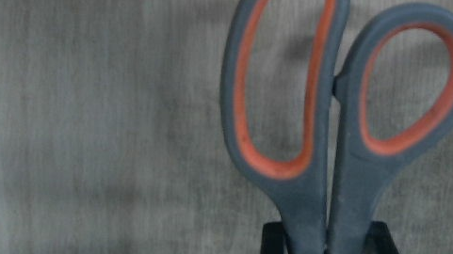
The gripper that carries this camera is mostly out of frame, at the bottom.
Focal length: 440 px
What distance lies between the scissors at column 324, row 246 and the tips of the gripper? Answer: 19 mm
